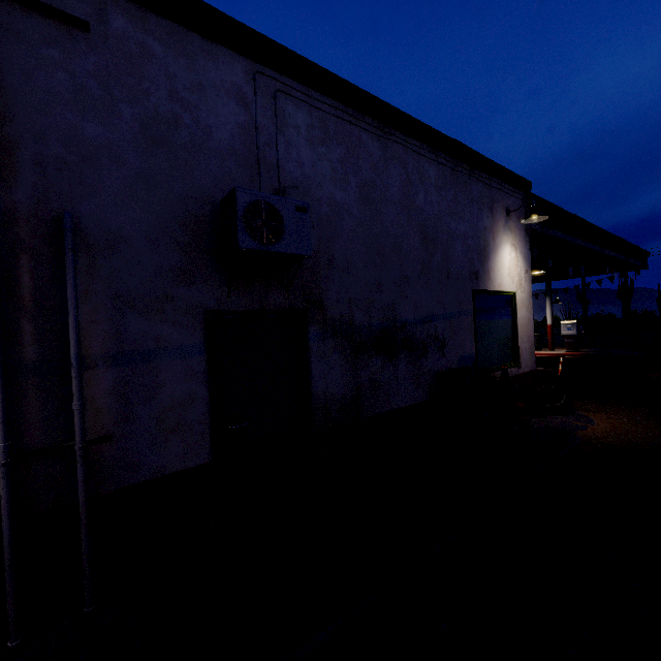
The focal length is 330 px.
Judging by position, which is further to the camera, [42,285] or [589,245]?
[589,245]

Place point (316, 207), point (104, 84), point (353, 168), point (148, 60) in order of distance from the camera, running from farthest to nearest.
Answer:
point (353, 168), point (316, 207), point (148, 60), point (104, 84)

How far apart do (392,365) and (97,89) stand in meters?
4.15

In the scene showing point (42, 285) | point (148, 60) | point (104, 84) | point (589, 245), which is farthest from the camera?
point (589, 245)

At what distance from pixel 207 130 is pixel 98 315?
1.97m

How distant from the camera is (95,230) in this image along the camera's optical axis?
259 centimetres

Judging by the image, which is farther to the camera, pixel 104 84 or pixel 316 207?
pixel 316 207

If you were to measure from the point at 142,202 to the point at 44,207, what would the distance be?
65 centimetres

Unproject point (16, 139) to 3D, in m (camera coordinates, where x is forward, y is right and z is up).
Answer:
(2.32, -2.21, 1.34)

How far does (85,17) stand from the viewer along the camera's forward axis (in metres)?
2.58

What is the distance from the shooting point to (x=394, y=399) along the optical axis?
15.2ft

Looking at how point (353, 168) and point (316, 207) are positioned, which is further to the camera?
point (353, 168)

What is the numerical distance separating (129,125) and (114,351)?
188 cm

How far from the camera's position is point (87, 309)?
254cm

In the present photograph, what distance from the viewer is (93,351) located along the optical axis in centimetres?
256

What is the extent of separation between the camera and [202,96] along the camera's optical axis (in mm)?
3127

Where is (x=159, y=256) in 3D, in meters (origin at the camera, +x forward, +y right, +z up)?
(2.86, -1.48, 0.64)

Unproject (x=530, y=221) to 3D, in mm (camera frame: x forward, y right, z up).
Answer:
(6738, 4075, 2222)

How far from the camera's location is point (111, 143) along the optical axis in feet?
8.75

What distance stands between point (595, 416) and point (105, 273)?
26.8 ft

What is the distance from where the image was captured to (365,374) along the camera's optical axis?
4.31 meters

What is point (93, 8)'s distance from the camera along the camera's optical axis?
103 inches

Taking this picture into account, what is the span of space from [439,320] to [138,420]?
434cm
